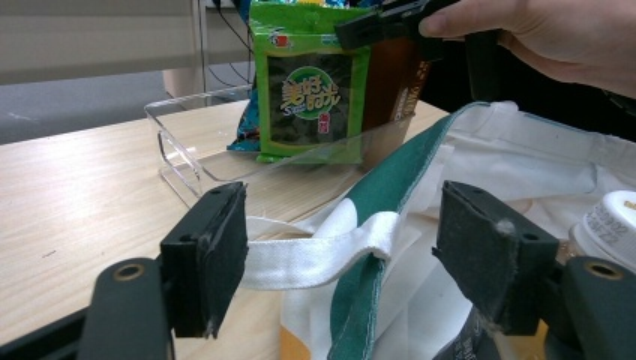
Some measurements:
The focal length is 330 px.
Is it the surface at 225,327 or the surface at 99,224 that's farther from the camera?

the surface at 99,224

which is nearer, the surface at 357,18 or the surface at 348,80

the surface at 357,18

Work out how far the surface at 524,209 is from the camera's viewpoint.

29.1 cm

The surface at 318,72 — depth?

31.9 cm

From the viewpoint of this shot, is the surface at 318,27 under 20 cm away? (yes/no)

no

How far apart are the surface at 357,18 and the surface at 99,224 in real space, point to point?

29.1 cm

